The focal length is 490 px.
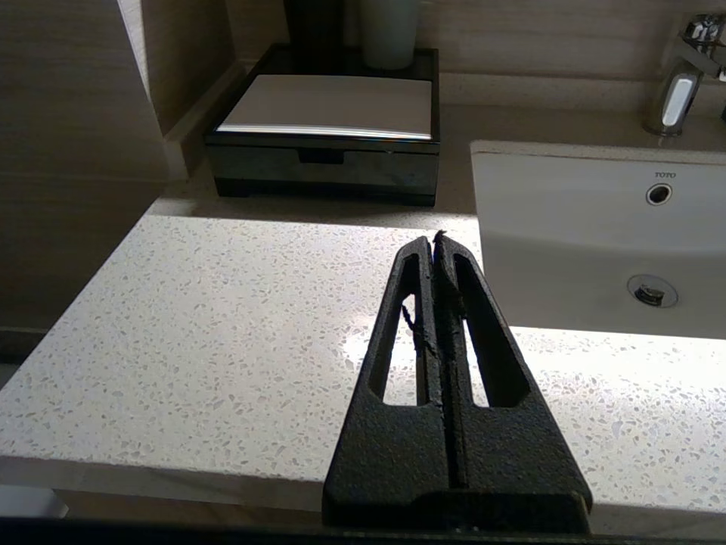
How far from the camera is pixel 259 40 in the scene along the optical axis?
0.67m

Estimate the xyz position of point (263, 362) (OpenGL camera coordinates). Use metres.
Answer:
(-0.067, -0.061, -0.337)

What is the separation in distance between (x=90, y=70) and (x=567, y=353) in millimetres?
470

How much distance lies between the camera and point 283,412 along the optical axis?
1.005 feet

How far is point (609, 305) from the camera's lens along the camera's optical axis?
1.824 ft

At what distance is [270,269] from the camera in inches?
16.14

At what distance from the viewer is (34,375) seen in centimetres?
33.8

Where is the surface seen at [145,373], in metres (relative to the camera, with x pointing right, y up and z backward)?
(-0.145, -0.067, -0.334)

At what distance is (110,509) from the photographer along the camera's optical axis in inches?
12.83

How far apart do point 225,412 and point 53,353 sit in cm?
14.1

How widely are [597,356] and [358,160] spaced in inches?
10.33

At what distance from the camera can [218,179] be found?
483 mm

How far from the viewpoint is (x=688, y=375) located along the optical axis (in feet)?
1.03

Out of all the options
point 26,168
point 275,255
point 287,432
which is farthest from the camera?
point 26,168

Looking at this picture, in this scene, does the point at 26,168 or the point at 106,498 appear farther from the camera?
the point at 26,168

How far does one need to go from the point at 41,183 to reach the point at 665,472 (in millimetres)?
631

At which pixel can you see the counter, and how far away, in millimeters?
(210, 318), 370 millimeters

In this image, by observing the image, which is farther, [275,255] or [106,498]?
[275,255]
